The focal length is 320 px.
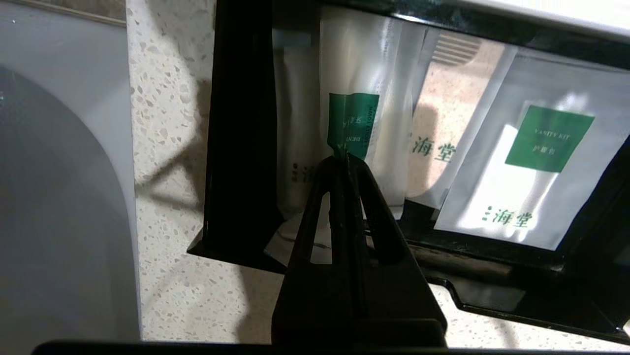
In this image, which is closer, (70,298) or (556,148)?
(556,148)

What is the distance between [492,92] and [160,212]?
198 mm

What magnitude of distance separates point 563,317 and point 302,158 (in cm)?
14.6

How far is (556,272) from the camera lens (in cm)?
18.2

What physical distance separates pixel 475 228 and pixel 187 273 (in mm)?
189

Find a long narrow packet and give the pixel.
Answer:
(352, 99)

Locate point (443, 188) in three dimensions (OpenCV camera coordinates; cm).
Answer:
(6.6, 0.3, 16.3)

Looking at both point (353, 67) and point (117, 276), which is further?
point (117, 276)

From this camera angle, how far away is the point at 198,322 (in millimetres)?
248

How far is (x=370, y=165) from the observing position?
14.8 cm

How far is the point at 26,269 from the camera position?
3.586 feet

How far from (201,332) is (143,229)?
9.9 cm

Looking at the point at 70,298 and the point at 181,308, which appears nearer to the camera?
the point at 181,308

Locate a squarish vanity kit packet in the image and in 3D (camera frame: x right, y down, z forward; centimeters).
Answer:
(536, 162), at (10.5, -1.0, 15.0)

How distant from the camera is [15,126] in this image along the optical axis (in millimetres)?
848

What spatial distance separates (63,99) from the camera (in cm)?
41.8

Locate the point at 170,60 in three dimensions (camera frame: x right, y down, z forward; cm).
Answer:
(-7.4, -6.3, 16.4)

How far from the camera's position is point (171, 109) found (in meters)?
0.176

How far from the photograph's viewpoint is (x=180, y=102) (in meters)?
0.174
